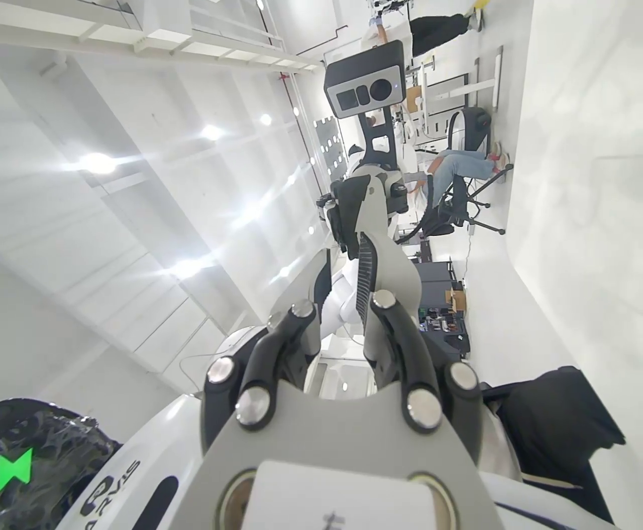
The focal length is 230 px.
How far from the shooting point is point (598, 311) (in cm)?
20.7

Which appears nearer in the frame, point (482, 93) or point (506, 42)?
point (506, 42)

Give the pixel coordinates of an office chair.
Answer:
(444, 226)

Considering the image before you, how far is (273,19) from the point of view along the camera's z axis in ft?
17.98

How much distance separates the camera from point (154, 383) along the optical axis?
387.2 cm

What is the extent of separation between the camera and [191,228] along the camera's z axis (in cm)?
414.3

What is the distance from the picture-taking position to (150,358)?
3.88m

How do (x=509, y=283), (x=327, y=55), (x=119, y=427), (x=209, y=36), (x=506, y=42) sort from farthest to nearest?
1. (x=327, y=55)
2. (x=209, y=36)
3. (x=119, y=427)
4. (x=509, y=283)
5. (x=506, y=42)

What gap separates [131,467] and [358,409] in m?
0.42

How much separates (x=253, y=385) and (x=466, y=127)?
280.1cm

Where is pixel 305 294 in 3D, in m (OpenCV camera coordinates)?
(-0.015, 0.020, 0.098)

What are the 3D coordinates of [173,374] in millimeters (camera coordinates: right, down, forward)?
(-3085, 2338, 4120)

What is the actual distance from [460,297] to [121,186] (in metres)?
6.07

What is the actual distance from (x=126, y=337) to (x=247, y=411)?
5.19 metres

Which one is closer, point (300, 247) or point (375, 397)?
point (375, 397)

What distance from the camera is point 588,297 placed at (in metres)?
0.22

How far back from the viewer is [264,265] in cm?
534.9

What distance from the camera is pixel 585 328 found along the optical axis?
22.6cm
